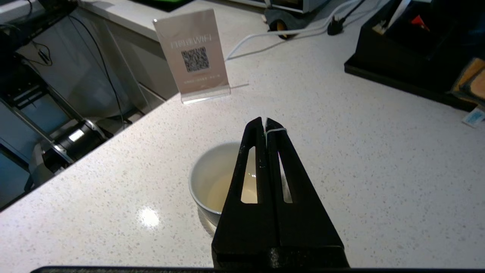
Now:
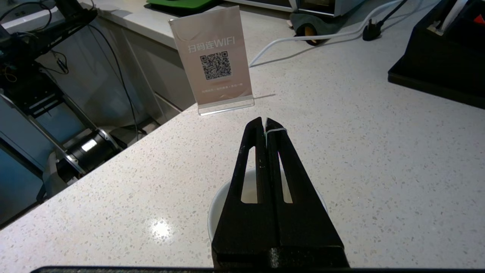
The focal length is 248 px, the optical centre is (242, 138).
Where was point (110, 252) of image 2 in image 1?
[111, 216]
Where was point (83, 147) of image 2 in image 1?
[70, 137]
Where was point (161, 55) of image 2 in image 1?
[145, 46]
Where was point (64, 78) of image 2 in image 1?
[47, 69]
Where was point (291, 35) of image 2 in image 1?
[265, 29]
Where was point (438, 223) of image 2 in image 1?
[369, 183]
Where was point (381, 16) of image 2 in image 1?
[344, 13]
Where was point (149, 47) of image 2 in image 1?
[133, 38]
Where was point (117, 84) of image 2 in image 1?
[100, 75]
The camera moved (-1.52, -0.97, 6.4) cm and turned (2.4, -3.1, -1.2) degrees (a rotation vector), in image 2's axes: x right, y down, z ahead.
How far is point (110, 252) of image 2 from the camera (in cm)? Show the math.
Same point in image 1: (111, 216)
Lens distortion: small
With the camera's turn undone = (111, 216) rotated by (-2.4, 3.1, 1.2) degrees = (124, 223)
Shift in y = 223 - 252 = -29 px
Pixels from centre = 223 - 138 = 85 px
Depth = (focal length · move down - pixels from centre · move ahead) / shift = (248 · (-0.97) - 85 · 6.4) / (-29) = (-240.56 - 544) / (-29) = -784.56 / (-29) = 27.1 cm
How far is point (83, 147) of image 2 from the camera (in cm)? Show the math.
Same point in image 1: (70, 137)
Lens distortion: small
With the camera's turn undone = (70, 137) rotated by (-2.4, 3.1, 1.2) degrees = (89, 144)
Shift in x = 89 - 83 = 6 px, too small to triangulate
Depth by eye ≈ 94.9 cm
